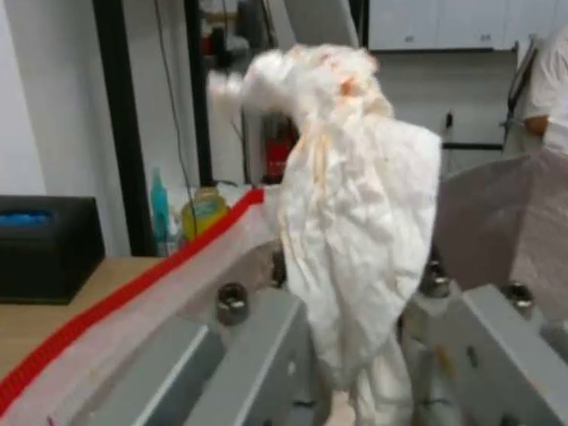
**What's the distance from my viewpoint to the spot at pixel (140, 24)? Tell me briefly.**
Approximately 0.985 metres.

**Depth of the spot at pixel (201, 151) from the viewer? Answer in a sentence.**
I'd say 1.398 metres.

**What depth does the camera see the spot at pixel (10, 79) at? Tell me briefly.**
Around 0.659 metres.

